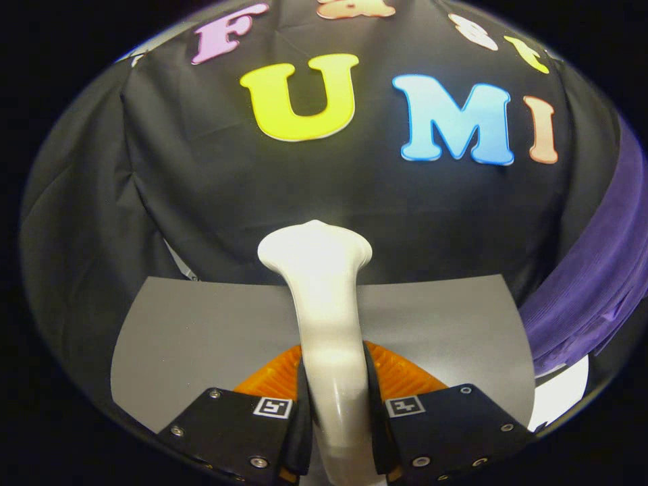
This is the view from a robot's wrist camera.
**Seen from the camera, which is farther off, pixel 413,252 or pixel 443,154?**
pixel 413,252

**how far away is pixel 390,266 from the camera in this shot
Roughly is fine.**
75 cm

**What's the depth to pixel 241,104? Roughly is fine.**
45 cm

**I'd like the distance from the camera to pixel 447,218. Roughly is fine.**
61 cm

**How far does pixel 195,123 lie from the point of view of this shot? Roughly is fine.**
47 cm

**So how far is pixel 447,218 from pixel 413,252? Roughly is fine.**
18 cm

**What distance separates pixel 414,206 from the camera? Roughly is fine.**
61 cm

